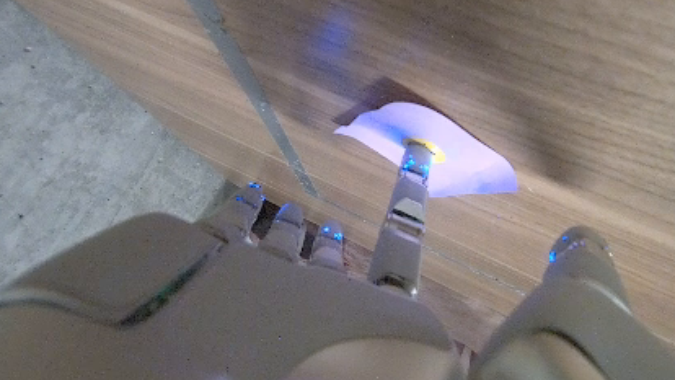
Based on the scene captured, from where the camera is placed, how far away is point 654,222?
10.0 cm

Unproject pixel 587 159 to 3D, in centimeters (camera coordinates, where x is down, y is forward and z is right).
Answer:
(-0.8, 9.2, 6.8)

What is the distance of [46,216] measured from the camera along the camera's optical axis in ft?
1.363

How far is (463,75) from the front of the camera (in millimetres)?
90

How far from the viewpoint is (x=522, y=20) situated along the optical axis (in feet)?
0.225

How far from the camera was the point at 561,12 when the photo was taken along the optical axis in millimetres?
63

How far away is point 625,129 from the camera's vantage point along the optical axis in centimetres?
7.8

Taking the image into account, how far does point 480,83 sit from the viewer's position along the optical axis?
0.089m

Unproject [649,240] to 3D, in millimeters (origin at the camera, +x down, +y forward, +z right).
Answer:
(15, 109, 101)

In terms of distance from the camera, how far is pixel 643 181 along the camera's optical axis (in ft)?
0.288
